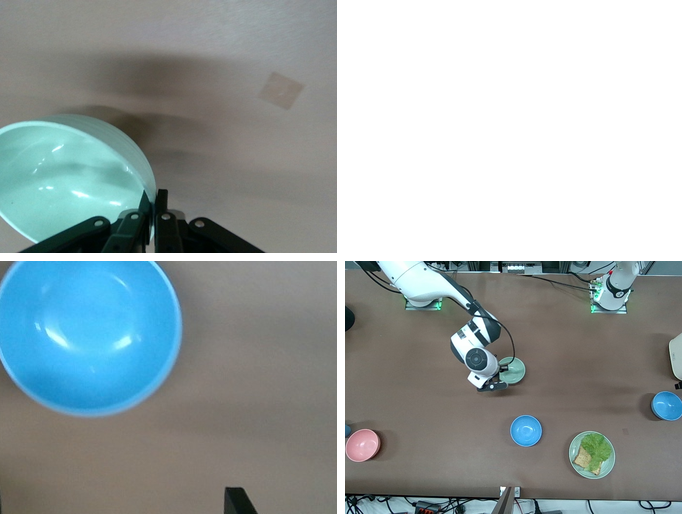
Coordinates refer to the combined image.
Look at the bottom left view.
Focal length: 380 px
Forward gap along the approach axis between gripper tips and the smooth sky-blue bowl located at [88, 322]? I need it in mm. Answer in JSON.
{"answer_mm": 158}
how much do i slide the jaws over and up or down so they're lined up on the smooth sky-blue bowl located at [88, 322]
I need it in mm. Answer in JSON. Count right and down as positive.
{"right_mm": -32, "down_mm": -75}
